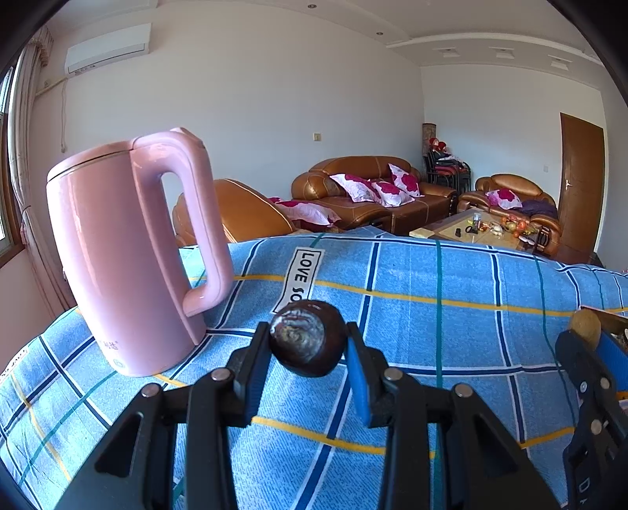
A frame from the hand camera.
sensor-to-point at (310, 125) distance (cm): 228
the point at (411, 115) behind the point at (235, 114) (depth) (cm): 134
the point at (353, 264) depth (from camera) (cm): 27
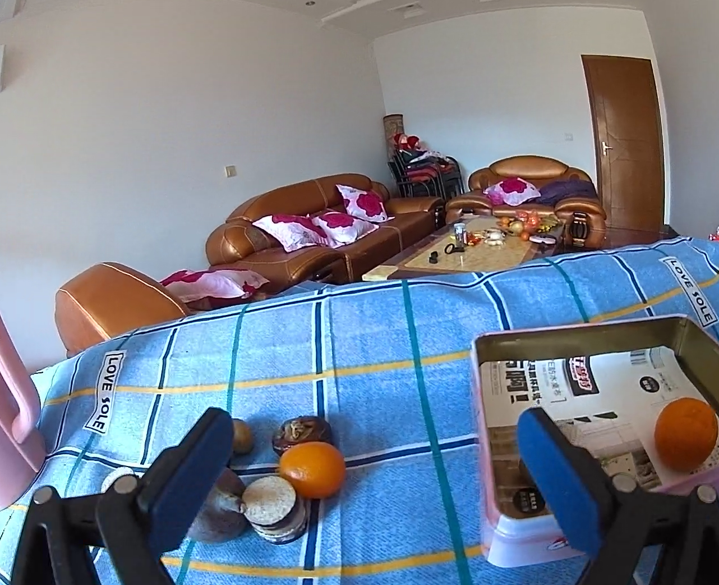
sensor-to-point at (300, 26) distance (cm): 281
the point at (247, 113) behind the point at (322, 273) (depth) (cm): 52
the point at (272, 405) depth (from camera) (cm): 26
